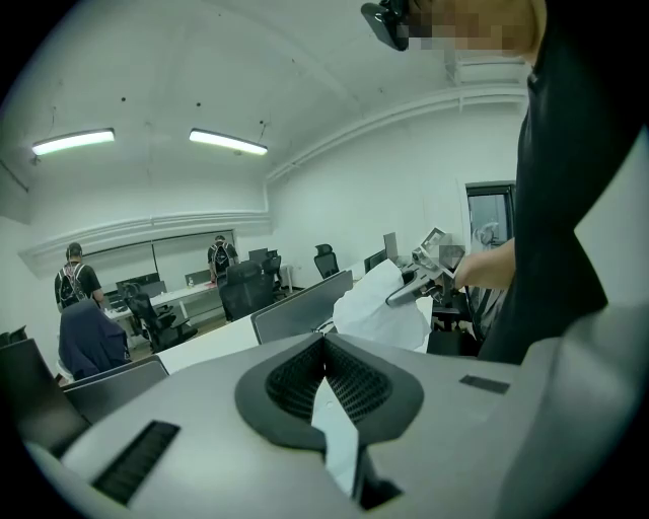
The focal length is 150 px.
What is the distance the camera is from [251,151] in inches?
79.98

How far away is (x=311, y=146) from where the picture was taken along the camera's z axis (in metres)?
2.38

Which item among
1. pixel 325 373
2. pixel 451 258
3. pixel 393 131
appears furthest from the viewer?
pixel 393 131

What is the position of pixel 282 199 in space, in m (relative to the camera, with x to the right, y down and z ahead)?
(-1.048, -1.534, 3.696)

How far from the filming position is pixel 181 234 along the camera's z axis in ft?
8.15

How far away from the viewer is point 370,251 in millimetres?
2530

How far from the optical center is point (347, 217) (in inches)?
106.25

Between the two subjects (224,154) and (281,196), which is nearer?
(224,154)

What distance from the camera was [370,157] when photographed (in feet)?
7.29

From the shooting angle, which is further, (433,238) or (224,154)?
(224,154)

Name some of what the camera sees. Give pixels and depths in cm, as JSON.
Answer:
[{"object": "paper", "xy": [381, 310], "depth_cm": 32.5}]

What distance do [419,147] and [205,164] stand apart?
4085mm

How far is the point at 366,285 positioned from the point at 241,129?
3.37 metres

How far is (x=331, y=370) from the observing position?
9.3cm

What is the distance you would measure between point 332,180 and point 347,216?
0.78m

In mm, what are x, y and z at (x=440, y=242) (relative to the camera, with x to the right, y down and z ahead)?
(229, -32, 256)

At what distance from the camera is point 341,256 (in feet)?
9.57

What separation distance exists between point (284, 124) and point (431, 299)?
3.35m
